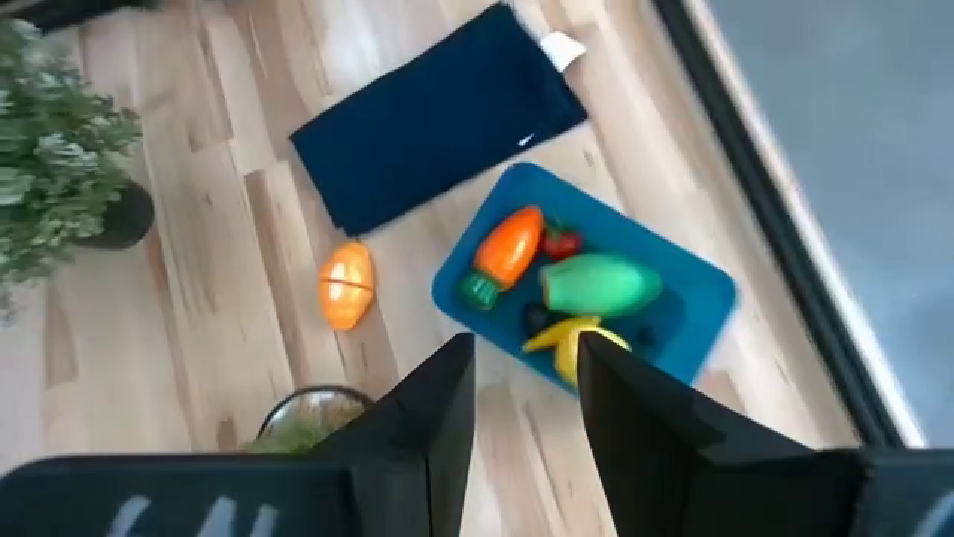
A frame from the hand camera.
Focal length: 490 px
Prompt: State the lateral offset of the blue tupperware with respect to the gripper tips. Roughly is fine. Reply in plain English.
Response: Around 135 millimeters to the right.

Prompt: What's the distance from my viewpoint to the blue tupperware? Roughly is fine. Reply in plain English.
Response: 384 millimeters, roughly.

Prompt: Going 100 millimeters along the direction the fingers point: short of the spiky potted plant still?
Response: yes

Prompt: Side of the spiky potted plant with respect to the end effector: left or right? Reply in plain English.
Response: Left, as far as I can tell.

